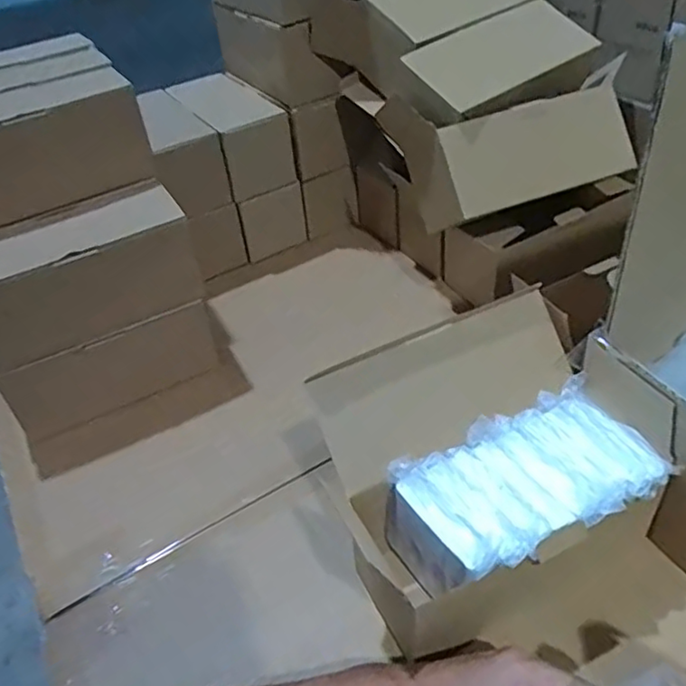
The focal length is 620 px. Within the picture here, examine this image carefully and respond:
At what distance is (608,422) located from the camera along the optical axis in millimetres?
478

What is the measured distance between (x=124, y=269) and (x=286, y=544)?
0.289 meters

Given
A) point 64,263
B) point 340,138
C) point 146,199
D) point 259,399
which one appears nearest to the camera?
point 64,263

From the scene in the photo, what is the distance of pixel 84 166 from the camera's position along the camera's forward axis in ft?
2.123

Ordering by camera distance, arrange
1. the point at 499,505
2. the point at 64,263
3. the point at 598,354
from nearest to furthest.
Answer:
the point at 499,505, the point at 598,354, the point at 64,263

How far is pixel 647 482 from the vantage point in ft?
1.441

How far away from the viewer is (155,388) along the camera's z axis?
664 millimetres

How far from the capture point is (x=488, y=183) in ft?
2.054

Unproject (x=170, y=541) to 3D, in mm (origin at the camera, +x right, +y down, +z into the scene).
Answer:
(-150, 172, 539)

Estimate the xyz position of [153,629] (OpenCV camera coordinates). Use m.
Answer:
(-0.151, 0.228, 0.496)

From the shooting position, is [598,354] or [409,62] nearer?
[598,354]

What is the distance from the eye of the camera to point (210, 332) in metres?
0.663

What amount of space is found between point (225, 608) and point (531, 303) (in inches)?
13.84

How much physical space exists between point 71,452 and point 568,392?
493 millimetres

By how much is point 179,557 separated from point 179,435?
134mm

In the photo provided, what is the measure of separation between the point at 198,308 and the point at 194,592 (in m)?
0.273

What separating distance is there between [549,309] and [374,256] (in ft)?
1.092

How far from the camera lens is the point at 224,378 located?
700 mm

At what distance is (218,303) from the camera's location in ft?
2.589

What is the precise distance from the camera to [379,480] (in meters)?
0.457

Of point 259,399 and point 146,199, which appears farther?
point 259,399

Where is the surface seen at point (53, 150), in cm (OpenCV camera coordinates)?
(-29.3, -19.5, 60.7)

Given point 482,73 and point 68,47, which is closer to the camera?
point 482,73
